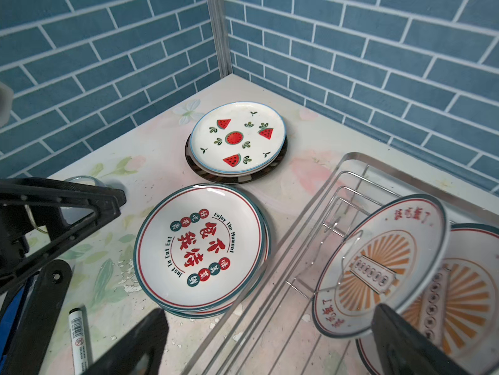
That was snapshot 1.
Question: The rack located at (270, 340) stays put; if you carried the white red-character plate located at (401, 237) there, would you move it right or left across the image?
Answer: left

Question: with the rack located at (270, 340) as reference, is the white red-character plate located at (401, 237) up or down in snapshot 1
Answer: up

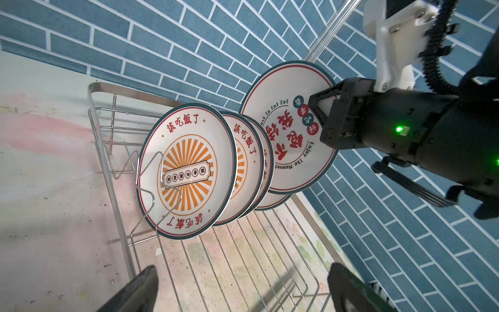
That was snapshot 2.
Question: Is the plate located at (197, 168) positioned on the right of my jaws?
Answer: no

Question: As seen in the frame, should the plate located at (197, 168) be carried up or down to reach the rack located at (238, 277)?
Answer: down

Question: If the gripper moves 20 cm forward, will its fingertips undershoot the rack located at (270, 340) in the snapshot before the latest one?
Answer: no

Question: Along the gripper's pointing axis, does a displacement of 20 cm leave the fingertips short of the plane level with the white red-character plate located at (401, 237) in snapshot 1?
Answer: no

